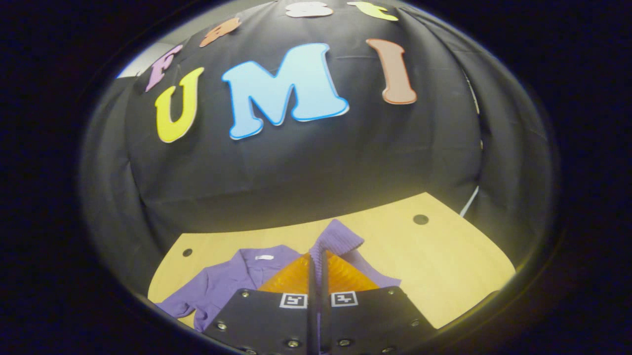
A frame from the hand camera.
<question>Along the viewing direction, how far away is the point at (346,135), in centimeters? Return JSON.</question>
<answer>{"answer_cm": 42.6}</answer>
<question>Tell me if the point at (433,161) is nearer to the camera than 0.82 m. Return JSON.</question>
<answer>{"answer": true}</answer>
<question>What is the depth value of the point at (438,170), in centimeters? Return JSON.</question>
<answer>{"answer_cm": 48.7}</answer>
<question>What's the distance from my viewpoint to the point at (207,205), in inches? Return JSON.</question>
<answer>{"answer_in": 19.5}</answer>
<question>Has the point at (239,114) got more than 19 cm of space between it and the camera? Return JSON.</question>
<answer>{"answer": true}</answer>
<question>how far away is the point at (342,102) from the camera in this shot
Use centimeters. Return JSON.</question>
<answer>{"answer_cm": 37.5}</answer>
